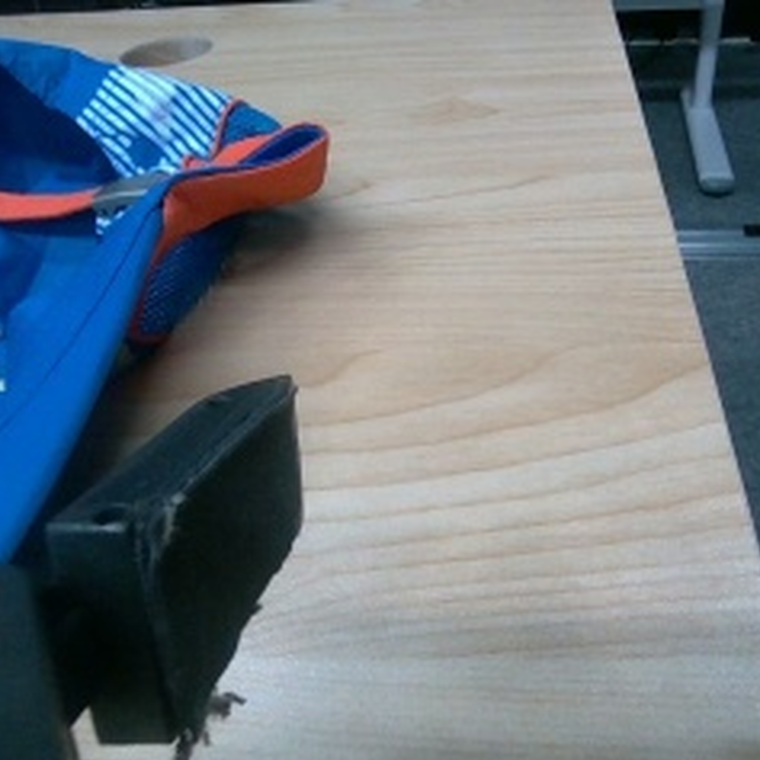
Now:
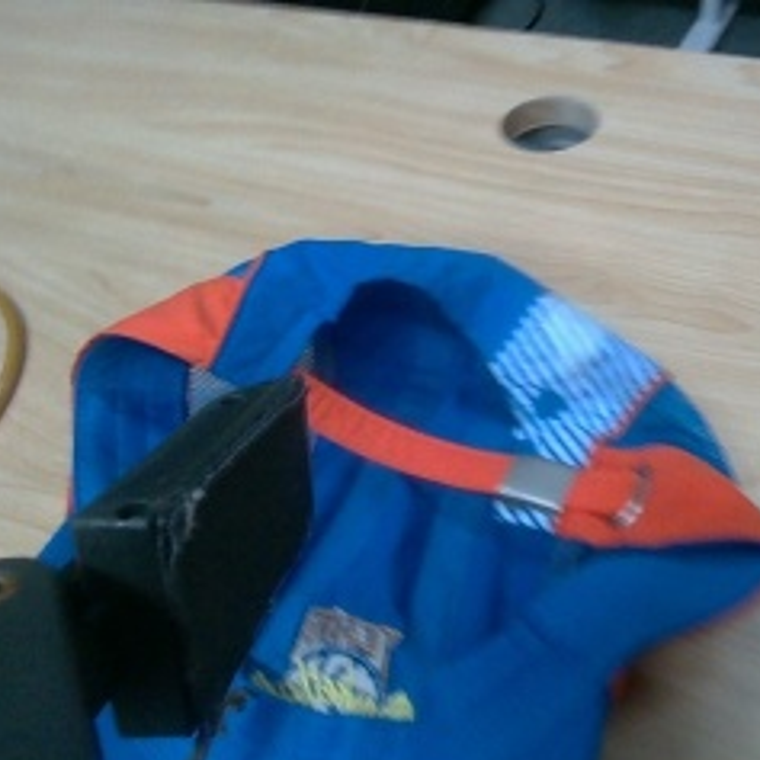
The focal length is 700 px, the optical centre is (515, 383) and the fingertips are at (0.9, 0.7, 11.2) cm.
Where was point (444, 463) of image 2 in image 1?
[38, 207]
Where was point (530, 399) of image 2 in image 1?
[123, 148]
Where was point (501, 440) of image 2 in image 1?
[100, 184]
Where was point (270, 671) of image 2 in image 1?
out of view
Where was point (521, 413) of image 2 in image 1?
[119, 163]
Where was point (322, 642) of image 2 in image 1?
out of view
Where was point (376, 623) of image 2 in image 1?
out of view
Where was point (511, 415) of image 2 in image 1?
[110, 166]
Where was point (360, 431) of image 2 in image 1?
out of view
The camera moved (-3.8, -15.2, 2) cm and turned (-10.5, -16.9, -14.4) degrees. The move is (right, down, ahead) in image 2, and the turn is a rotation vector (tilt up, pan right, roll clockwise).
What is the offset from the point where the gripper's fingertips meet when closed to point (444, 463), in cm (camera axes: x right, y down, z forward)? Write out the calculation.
Same point in image 1: (38, 207)
Lens distortion: small
With the camera's turn undone = (38, 207) rotated by (10.5, 16.9, 14.4) degrees = (339, 12)
Disparity in y = 12 - 463 = -451 px
Pixels from centre = 12 - 383 = -371 px
Depth = (focal length × move down - pixels from centre × move ahead) / disparity = (700 × (-15.2) - (-371) × 2) / (-451) = (-10640 - (-742)) / (-451) = -9898 / (-451) = 21.9 cm
Right of the camera = (x - centre x) × depth / focal length = (444 - 515) × 21.9 / 700 = -2.2 cm
Down from the camera = (y - centre y) × depth / focal length = (463 - 383) × 21.9 / 700 = 2.5 cm
Offset = (right, down, depth) - fingertips = (-2.2, 2.5, 21.9) - (0.9, 0.7, 11.2) = (-3.1, 1.8, 10.7) cm
Is that point where the fingertips would close? no
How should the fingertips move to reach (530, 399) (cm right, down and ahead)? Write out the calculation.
Same point in image 1: (123, 148)
Lens distortion: small
With the camera's turn undone = (123, 148) rotated by (10.5, 16.9, 14.4) degrees = (421, -39)
Disparity in y = -39 - 399 = -438 px
Pixels from centre = -39 - 383 = -422 px
Depth = (focal length × move down - pixels from centre × move ahead) / disparity = (700 × (-15.2) - (-422) × 2) / (-438) = (-10640 - (-844)) / (-438) = -9796 / (-438) = 22.4 cm
Right of the camera = (x - centre x) × depth / focal length = (530 - 515) × 22.4 / 700 = 0.5 cm
Down from the camera = (y - centre y) × depth / focal length = (399 - 383) × 22.4 / 700 = 0.5 cm
Offset = (right, down, depth) - fingertips = (0.5, 0.5, 22.4) - (0.9, 0.7, 11.2) = (-0.4, -0.2, 11.2) cm
Is that point where the fingertips would close? no
